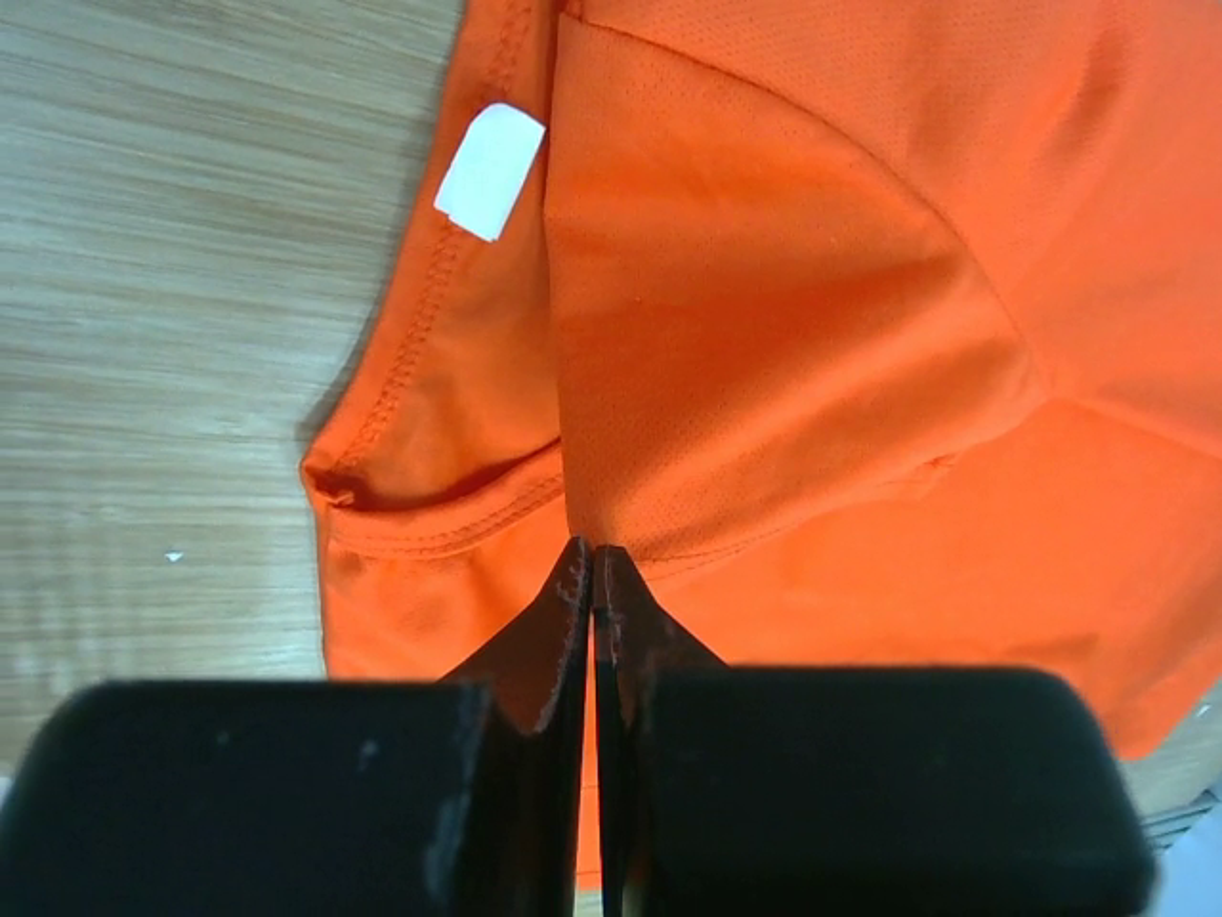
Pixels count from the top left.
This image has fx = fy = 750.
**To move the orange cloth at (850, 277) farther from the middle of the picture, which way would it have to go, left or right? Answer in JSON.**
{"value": "right"}

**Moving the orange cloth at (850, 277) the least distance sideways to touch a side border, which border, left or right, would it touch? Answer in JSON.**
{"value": "right"}

